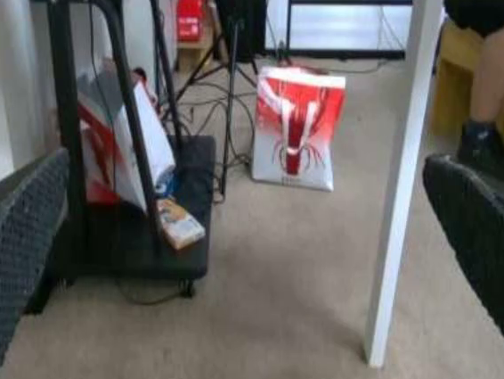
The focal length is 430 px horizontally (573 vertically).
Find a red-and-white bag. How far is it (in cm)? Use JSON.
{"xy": [299, 101], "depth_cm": 144.0}
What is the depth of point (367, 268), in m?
1.17
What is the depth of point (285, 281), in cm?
113.9
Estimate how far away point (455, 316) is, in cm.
101.7
